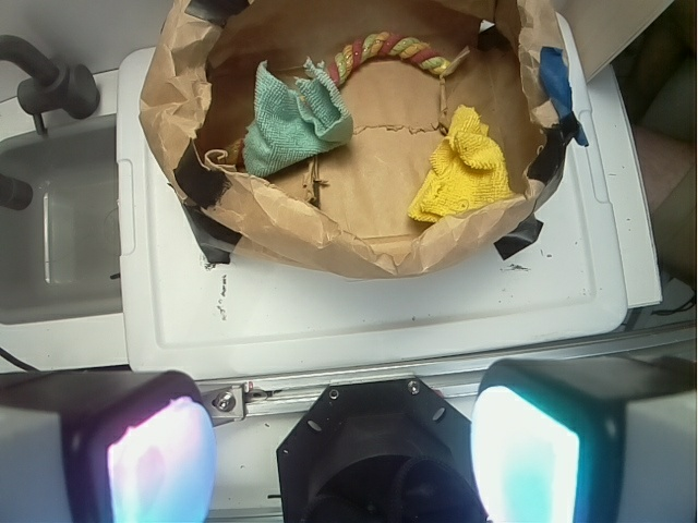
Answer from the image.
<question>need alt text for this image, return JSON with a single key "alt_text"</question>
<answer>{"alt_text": "Open brown paper bag with two cloths and a braided rope inside, on a white surface next to a sink, seen from above a robot gripper"}</answer>
<question>please estimate depth for the point at column 286, row 223
I need it in inches. Number only.</question>
<answer>7.0</answer>
<question>Range to the spot at column 247, row 141 in inches? Number only.</question>
<answer>10.7</answer>
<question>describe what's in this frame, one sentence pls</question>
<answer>A wrist camera view with two glowing gripper fingers at the bottom looks down on a brown paper bag holding a teal cloth, a yellow cloth and a multicolored rope, set on a white surface beside a gray sink.</answer>
<question>Please report the distance between the lens and the yellow cloth at column 462, row 168. I need it in inches. Number only.</question>
<answer>9.7</answer>
